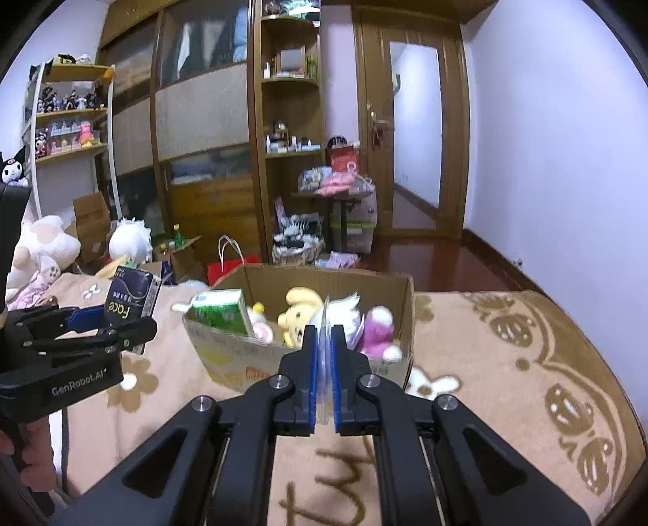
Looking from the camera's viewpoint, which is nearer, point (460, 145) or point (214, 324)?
point (214, 324)

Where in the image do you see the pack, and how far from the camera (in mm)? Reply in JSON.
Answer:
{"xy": [130, 300], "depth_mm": 146}

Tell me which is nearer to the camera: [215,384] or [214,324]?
[214,324]

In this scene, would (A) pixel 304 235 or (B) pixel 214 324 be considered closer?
(B) pixel 214 324

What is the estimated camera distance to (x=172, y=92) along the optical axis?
1.008 meters

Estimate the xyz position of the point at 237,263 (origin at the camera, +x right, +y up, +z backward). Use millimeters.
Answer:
(-345, 21, -971)

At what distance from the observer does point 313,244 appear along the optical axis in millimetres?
1362

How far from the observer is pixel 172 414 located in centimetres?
23.5

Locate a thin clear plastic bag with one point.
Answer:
(323, 348)

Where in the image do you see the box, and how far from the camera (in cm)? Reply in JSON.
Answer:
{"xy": [227, 352], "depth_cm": 24.1}

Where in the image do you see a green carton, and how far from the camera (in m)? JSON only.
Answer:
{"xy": [221, 312], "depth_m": 0.232}

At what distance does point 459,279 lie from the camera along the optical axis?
1.410 meters

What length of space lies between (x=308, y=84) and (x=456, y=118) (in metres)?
1.196

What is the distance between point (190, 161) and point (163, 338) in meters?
1.343

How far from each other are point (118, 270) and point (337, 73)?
1.942 metres

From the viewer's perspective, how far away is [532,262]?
3.573 feet

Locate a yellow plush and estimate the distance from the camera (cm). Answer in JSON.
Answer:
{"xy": [300, 312], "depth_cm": 32.1}

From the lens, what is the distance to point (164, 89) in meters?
0.993

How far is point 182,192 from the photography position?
1.378 meters

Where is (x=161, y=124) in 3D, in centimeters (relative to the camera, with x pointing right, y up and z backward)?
(-98.0, 87.9, -109.7)

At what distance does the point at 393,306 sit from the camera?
12.56 inches

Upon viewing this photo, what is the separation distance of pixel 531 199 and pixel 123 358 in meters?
1.818

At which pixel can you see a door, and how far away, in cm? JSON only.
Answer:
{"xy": [413, 134], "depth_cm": 164.2}
